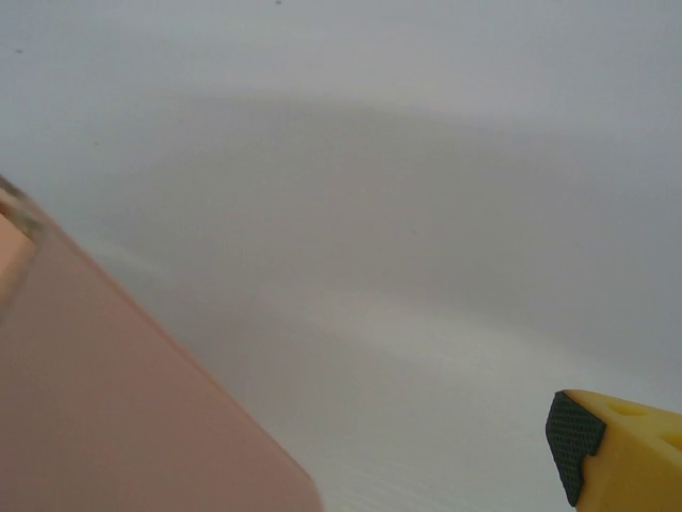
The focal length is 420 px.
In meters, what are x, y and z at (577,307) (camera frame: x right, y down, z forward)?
(0.132, 0.029, 0.233)

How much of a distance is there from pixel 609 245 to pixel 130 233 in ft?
1.079

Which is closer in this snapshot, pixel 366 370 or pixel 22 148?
pixel 366 370

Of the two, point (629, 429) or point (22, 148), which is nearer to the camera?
point (629, 429)

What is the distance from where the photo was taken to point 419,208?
276 millimetres

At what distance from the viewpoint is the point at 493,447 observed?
0.216 meters

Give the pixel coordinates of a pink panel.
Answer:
(96, 416)

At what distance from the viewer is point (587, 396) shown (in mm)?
87

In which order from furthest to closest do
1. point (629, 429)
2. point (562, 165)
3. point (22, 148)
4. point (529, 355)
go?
point (22, 148) > point (562, 165) > point (529, 355) > point (629, 429)

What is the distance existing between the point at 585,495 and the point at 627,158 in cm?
24.6

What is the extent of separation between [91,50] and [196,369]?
36.2 cm

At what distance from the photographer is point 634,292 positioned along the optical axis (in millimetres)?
230

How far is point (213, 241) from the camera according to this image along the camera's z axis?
0.984 feet

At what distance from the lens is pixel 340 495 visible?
22.2 centimetres

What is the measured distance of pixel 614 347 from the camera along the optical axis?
222mm

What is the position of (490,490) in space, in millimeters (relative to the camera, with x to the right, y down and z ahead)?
(75, 119, 209)

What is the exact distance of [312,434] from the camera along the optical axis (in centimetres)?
23.7

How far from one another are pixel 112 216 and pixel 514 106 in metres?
0.315
